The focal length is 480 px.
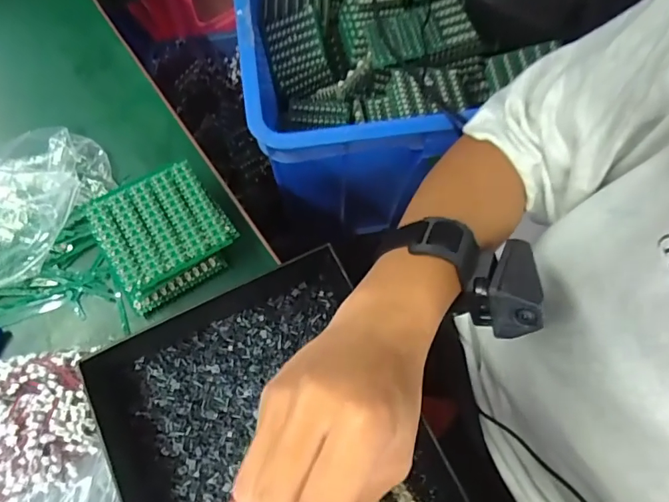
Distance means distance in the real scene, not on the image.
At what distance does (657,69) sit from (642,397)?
0.623 ft

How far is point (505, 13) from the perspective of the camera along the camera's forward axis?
58.4 centimetres

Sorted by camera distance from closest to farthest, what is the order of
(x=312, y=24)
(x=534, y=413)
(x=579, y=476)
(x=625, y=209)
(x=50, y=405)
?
(x=625, y=209), (x=50, y=405), (x=579, y=476), (x=534, y=413), (x=312, y=24)

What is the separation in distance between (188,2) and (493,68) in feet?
2.752

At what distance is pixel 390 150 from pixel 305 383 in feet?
1.300

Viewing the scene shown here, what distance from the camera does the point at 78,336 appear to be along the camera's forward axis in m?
0.393

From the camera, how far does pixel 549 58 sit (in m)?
0.346

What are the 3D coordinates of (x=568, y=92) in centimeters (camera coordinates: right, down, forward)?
(14.8, -10.0, 30.3)

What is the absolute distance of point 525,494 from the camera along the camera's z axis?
0.508m

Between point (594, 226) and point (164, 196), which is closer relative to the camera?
point (594, 226)

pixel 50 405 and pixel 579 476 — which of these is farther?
pixel 579 476

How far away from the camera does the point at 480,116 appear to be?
35.7cm

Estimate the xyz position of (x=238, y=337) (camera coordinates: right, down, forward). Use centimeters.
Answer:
(-7.2, 6.5, 36.0)

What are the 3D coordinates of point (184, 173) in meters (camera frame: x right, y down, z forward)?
(-0.122, -0.063, 0.390)

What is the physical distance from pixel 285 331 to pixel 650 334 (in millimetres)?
235

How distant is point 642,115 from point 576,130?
41 mm

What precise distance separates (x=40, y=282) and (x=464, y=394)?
0.462 meters

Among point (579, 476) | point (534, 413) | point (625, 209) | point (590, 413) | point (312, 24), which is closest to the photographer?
point (625, 209)

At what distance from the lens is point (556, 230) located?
1.122ft

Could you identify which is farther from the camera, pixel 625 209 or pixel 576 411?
pixel 576 411

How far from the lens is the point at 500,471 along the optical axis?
1.737ft

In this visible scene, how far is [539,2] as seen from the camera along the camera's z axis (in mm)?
564

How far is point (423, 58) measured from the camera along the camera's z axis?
593 mm
